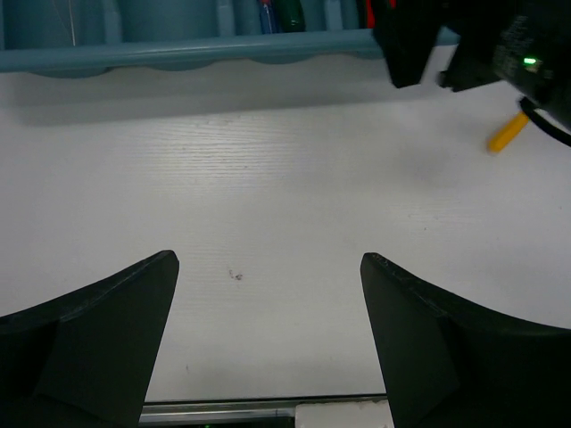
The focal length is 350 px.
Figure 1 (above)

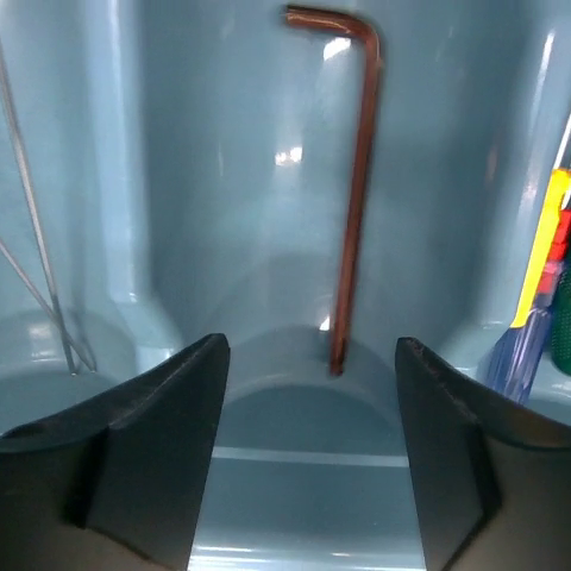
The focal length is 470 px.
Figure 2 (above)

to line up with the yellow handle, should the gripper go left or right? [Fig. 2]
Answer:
Right
